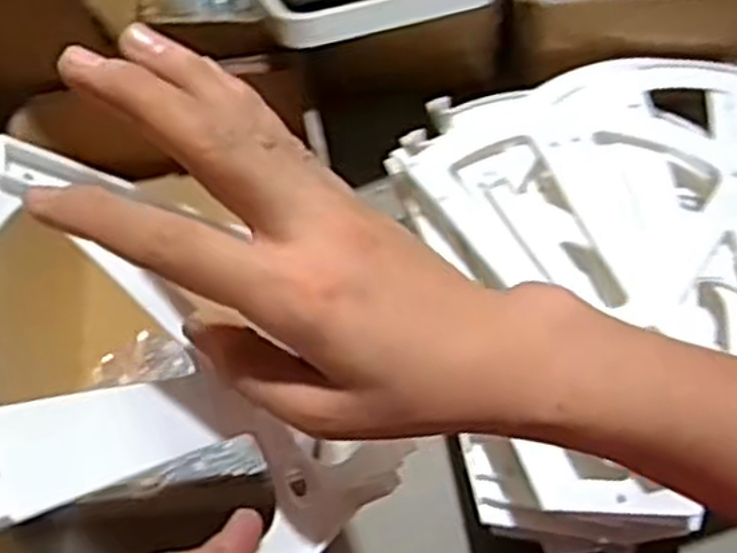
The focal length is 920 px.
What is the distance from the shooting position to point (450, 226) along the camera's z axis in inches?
22.61

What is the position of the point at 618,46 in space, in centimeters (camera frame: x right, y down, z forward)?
(18.1, -16.0, 66.9)

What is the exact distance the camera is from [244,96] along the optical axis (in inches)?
13.28

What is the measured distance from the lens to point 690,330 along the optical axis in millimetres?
547

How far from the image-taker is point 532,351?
1.061 ft

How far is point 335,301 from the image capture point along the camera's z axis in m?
0.30

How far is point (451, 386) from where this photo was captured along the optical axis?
1.030 feet

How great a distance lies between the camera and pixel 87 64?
31.1 centimetres

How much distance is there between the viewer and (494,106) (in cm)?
63.3

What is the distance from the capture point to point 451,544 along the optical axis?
0.61 metres
